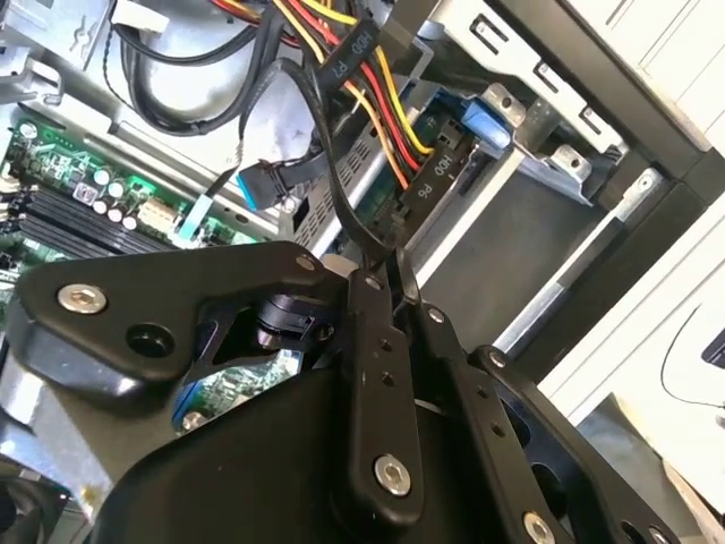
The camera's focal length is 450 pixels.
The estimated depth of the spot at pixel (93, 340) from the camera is 6 cm.
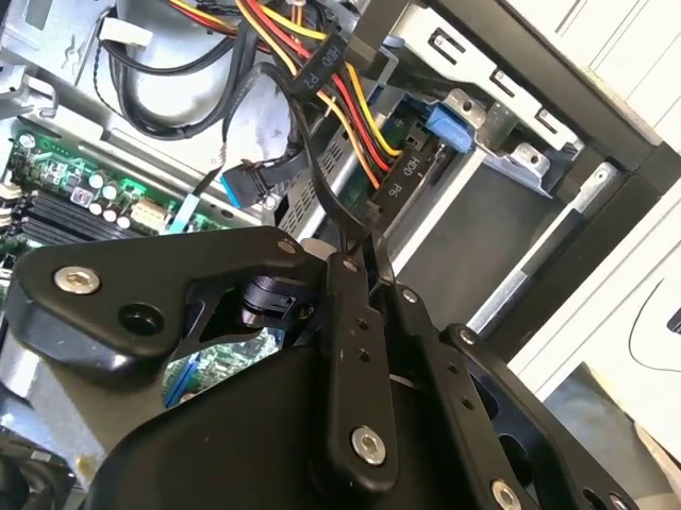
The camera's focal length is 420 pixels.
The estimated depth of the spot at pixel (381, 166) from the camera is 15 cm.
